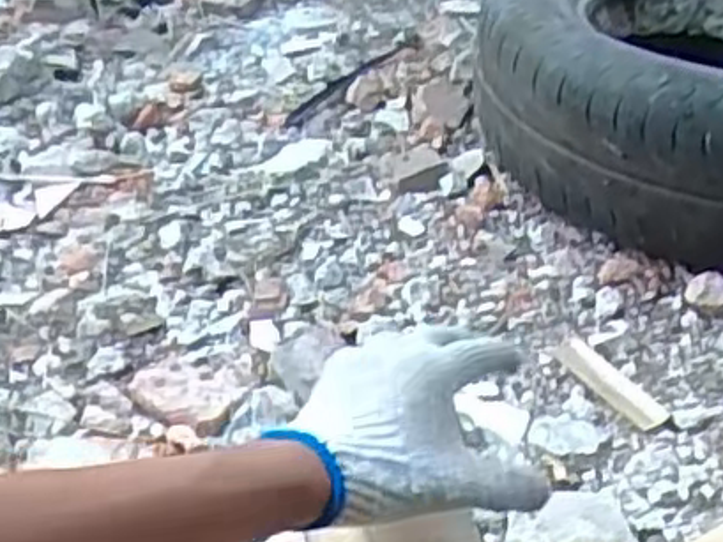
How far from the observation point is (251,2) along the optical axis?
1.610m

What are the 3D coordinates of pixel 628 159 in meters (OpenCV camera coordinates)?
(0.270, -0.113, 1.063)

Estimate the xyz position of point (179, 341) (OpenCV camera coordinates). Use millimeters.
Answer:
(-175, 68, 1047)

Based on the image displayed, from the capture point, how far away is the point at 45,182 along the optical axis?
1245 millimetres

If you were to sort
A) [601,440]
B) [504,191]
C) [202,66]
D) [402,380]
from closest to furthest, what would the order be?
[402,380] → [601,440] → [504,191] → [202,66]

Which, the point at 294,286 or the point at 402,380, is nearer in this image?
the point at 402,380

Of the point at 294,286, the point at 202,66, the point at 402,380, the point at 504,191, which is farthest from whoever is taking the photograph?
the point at 202,66

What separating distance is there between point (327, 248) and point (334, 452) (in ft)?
2.127

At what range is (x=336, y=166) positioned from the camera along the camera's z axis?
127.6cm

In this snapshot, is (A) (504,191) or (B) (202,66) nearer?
(A) (504,191)

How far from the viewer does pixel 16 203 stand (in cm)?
122.5

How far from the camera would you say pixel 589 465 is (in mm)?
916

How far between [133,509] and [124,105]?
980mm

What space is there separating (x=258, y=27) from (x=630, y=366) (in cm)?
81.5

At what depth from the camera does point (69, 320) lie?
41.92 inches

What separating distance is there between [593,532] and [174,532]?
0.446 metres

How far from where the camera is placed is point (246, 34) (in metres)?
1.550

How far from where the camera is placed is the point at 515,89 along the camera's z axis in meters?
1.184

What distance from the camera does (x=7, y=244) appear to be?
1179 mm

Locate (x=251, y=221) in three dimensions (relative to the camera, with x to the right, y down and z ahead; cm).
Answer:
(-12.1, -5.5, 119.3)

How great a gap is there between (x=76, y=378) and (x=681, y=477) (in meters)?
0.551

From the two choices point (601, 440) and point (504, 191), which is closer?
point (601, 440)

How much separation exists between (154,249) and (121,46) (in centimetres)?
45.1
